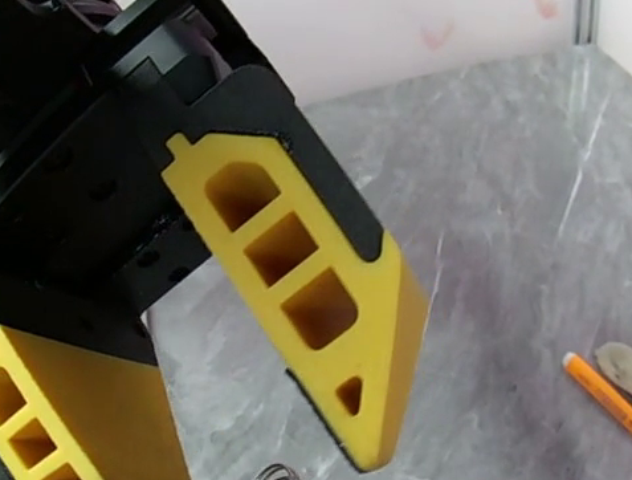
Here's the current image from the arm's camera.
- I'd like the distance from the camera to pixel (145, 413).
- 124 mm.
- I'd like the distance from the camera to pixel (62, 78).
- 118 mm.
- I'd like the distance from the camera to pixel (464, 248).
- 523 mm.
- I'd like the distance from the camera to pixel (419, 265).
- 516 mm.
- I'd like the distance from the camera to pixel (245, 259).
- 92 mm.
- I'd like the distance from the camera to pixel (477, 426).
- 402 mm.
